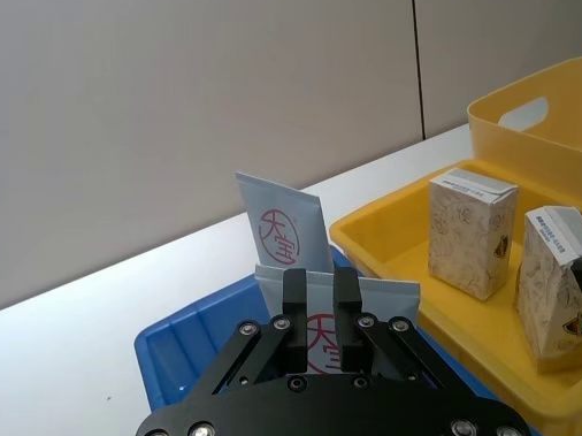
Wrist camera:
which of point (182, 415) and point (178, 48) does the camera see from farther away
[A] point (178, 48)
[B] point (182, 415)

A

Does point (92, 131) lie farther from the camera than point (454, 211)?
[A] No
[B] Yes

B

How much distance separates the camera from point (38, 376)?
[A] 76.2 cm
[B] 22.7 cm
[C] 41.6 cm

C

Along the viewing direction, how far away is point (184, 16)?
[A] 93.6 cm
[B] 46.9 cm
[C] 187.1 cm

B

